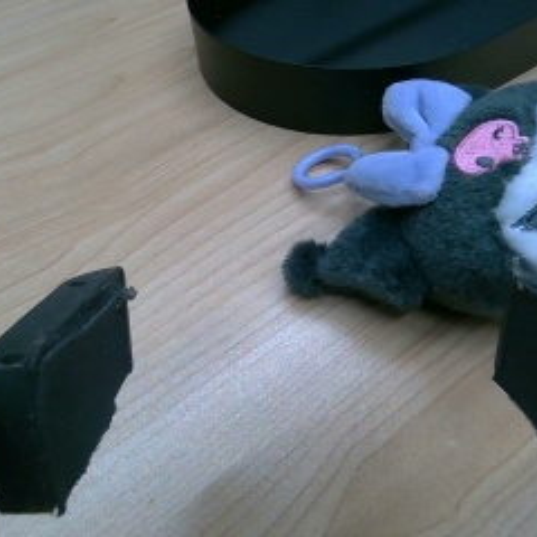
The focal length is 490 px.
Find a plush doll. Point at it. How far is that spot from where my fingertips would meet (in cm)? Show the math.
Where the fingertips would meet: pixel (307, 301), depth: about 11.4 cm
Plush doll: pixel (522, 166), depth: about 12.3 cm
Forward = object depth - fingertip depth = 12.3 - 11.4 = 0.9 cm
Right of the fingertips: about 5.5 cm
Down from the fingertips: about -3.3 cm
Straight-line distance = sqrt(forward^2 + right^2 + down^2) = sqrt(0.9^2 + 5.5^2 + (-3.3)^2) = 6.5 cm
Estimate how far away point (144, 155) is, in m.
0.21
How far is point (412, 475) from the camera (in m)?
0.12
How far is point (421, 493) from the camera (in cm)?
12.1
